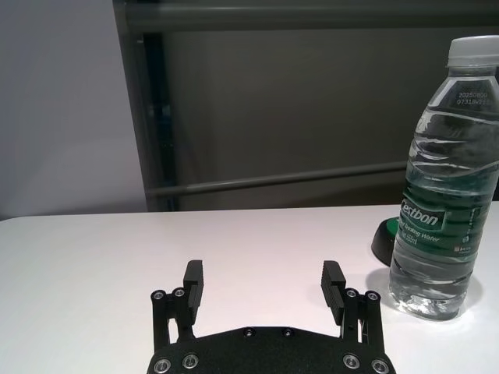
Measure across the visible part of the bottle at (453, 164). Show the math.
True size ≈ 22.7 cm
Opposite edges: (428, 318), (475, 37)
Size in pixels = sqrt((475 - 428)^2 + (318 - 37)^2) = 285 px
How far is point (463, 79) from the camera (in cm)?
21.5
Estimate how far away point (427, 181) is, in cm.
23.5
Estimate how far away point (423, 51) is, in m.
0.877
